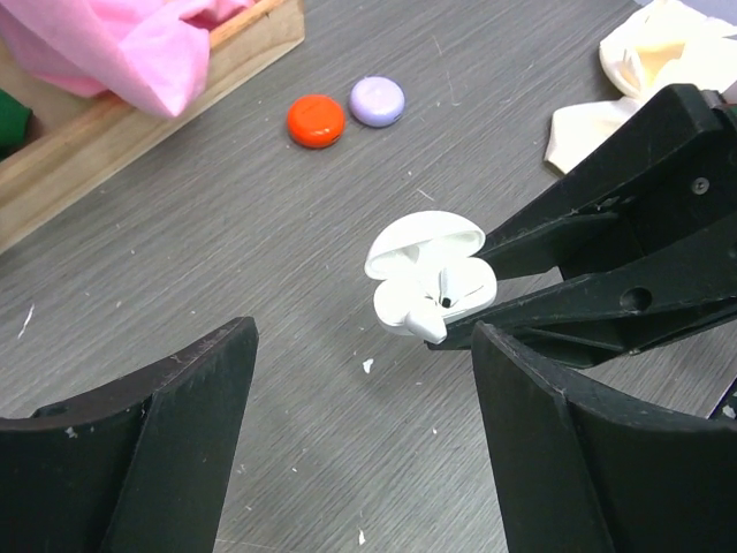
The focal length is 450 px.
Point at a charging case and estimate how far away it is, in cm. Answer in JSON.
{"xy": [423, 242], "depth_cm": 17.0}
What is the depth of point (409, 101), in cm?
42.2
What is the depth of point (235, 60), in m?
0.389
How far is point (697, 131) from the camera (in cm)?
13.8
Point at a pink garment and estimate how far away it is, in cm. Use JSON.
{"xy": [142, 51], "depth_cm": 30.7}
